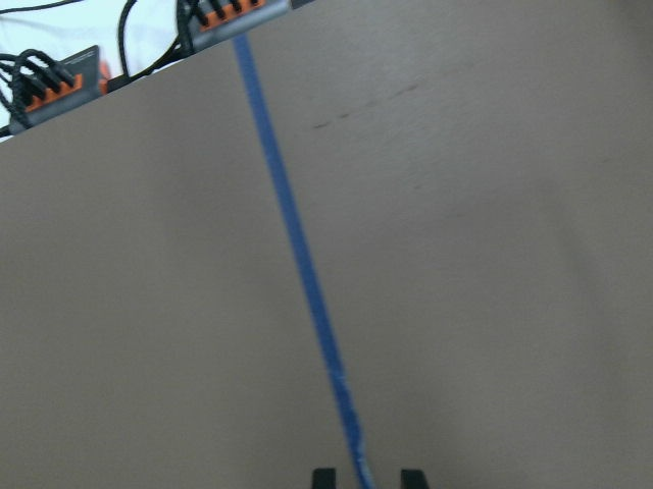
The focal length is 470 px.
The distance from the camera to the surface at (x=122, y=394) is 293 mm.
The distance from the camera to the surface at (x=53, y=418) is 300 mm.
The Euclidean distance from the surface at (x=530, y=322) to the surface at (x=53, y=418) measures 295 mm.
The z-distance from the camera to the surface at (x=589, y=432) is 242 mm.
The camera depth at the surface at (x=344, y=475) is 262 mm.
The surface at (x=122, y=394) lies at a distance from the surface at (x=511, y=315) of about 236 mm.
The distance between the lens and the surface at (x=511, y=315) is 256 mm.
